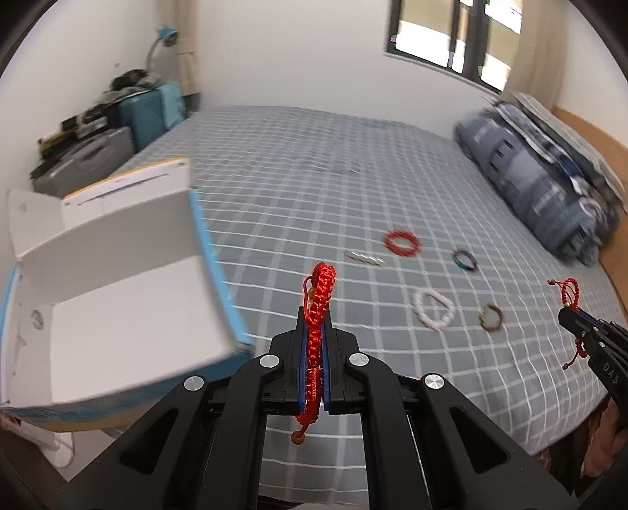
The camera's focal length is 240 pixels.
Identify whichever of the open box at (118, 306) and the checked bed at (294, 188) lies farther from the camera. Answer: The checked bed
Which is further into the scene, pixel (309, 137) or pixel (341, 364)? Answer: Pixel (309, 137)
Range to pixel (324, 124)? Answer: 96.4 cm
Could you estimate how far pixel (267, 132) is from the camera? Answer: 87.5 cm
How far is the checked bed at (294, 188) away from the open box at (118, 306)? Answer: 45.6 cm
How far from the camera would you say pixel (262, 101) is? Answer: 105.2 cm
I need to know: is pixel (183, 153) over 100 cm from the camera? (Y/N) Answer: N
